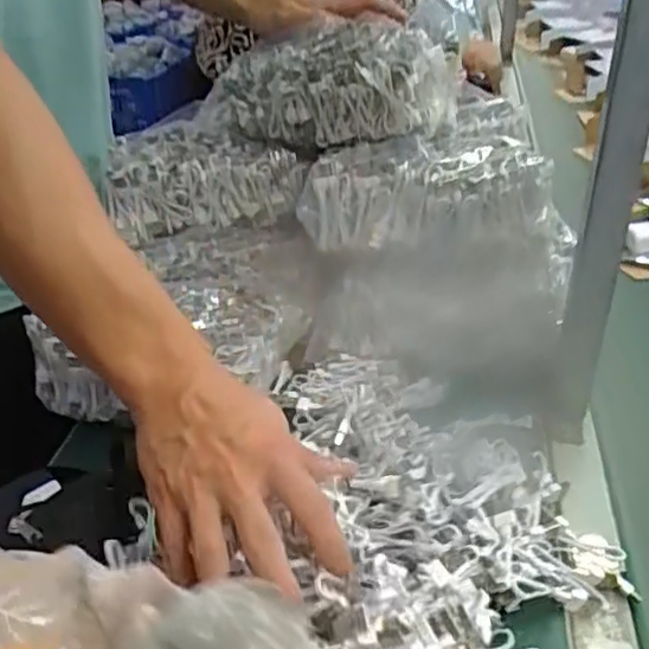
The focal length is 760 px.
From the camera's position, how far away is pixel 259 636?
0.908 feet

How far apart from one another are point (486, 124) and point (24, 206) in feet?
1.574

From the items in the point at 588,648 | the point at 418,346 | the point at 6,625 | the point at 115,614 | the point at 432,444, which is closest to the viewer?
the point at 6,625

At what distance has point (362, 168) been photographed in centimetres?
65.5

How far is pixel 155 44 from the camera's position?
9.062 ft

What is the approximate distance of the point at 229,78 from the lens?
736 mm

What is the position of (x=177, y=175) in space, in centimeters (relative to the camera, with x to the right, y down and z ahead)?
(-13.9, -14.0, 73.1)

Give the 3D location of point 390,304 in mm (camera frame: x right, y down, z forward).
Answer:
(59, -17, 679)

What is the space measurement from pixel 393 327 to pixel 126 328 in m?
0.301

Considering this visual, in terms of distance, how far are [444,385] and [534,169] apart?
201 mm

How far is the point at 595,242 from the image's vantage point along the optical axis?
22.37 inches

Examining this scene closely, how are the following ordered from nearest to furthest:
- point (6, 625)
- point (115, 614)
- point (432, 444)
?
point (6, 625)
point (115, 614)
point (432, 444)

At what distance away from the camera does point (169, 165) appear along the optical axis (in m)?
0.741

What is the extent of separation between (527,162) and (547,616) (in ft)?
1.219

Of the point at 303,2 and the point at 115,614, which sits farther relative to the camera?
the point at 303,2

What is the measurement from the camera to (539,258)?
66.2 centimetres

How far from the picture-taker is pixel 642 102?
19.39 inches

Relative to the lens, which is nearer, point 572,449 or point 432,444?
point 432,444

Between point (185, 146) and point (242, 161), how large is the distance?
60mm

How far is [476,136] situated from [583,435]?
1.034 ft

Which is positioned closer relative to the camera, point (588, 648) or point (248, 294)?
point (588, 648)

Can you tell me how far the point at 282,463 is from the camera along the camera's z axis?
1.339ft

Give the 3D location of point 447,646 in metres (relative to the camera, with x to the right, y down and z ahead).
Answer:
(0.060, 0.157, 0.363)
